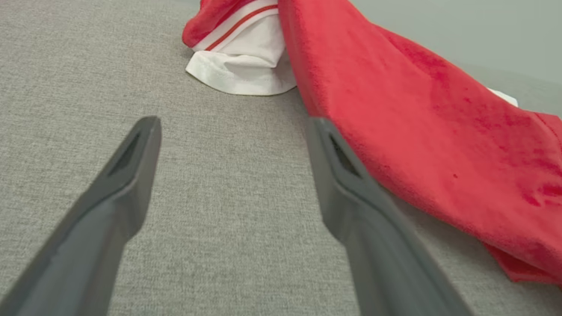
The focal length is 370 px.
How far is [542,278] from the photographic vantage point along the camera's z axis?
9.31 inches

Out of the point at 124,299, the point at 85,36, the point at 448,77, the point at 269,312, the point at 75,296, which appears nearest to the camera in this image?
the point at 75,296

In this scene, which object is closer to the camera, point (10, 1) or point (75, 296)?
point (75, 296)

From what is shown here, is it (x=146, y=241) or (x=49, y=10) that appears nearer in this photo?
(x=146, y=241)

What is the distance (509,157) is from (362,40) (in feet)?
0.415

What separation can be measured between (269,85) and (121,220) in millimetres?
225

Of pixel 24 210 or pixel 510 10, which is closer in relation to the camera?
pixel 24 210

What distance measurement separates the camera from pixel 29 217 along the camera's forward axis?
0.161 meters

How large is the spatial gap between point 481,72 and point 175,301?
499 mm

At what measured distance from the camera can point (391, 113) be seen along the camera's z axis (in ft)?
0.874

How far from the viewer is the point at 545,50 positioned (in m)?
0.962

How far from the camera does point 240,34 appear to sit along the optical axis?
0.273 m

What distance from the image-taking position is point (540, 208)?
249 mm

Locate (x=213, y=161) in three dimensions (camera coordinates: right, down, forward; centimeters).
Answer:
(-4.1, 0.2, 22.2)

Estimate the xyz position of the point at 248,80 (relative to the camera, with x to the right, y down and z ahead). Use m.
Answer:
(-0.025, -0.061, 0.280)

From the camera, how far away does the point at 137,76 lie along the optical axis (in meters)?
0.252

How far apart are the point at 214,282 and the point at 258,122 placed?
0.392 feet

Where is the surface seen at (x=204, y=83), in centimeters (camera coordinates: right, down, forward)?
(-5.8, -5.7, 27.1)

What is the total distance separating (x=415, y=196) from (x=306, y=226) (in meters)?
0.068

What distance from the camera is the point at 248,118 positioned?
0.852ft

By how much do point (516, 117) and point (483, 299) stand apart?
4.91 inches

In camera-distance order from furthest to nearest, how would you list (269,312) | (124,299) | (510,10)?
1. (510,10)
2. (269,312)
3. (124,299)

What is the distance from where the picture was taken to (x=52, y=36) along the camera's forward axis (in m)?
0.253
